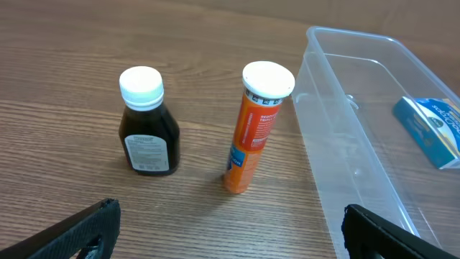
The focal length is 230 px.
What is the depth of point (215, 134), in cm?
28.7
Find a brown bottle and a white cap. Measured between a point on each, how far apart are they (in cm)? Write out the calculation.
Brown bottle: pixel (149, 128), depth ≈ 18.6 cm
White cap: pixel (141, 81), depth ≈ 16.5 cm
Gap across the image ≈ 3.3 cm
Depth gap = 18.6 - 16.5 = 2.1 cm
Total distance = √(gap across the image² + depth gap²) = √(3.3² + 2.1²) = 3.9 cm
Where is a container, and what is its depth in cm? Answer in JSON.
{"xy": [376, 173], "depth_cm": 16.3}
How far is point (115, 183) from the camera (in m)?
0.227
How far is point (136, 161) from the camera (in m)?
0.218
